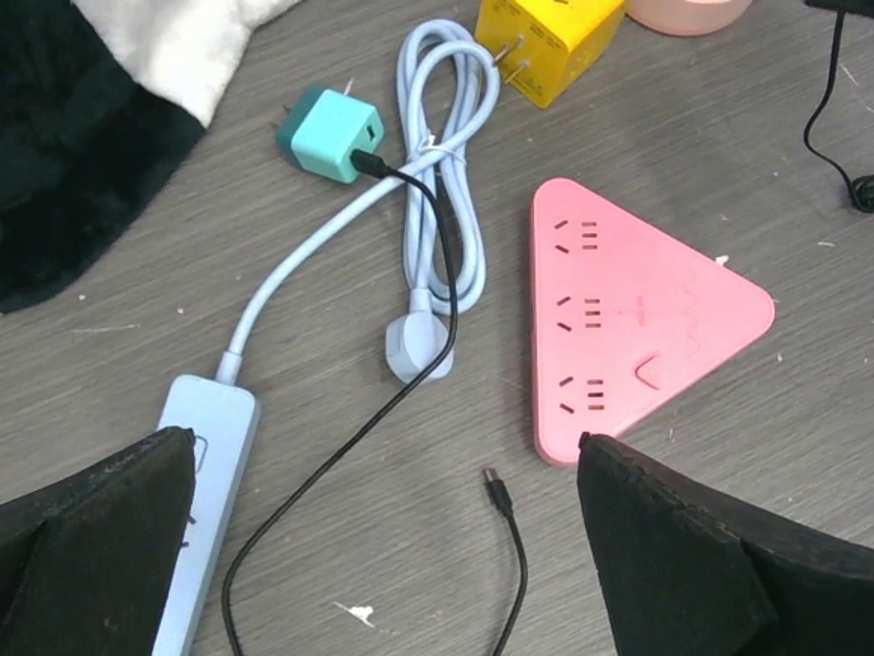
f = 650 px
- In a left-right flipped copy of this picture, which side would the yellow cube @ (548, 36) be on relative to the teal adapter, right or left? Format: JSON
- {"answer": "left"}
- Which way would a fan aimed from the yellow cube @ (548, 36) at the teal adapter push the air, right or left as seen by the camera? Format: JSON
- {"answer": "left"}
